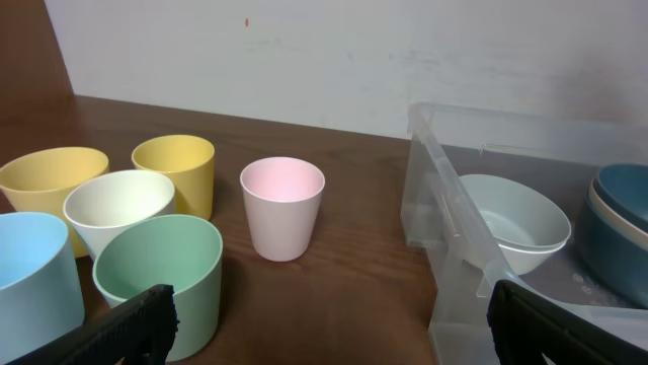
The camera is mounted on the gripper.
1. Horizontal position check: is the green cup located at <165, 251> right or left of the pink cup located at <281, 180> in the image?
left
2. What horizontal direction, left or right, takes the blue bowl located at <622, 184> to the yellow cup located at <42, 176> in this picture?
left
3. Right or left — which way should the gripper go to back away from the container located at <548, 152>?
left
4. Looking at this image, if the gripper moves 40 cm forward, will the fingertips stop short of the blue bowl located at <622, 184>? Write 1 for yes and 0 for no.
0
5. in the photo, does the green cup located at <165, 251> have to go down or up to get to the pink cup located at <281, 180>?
up
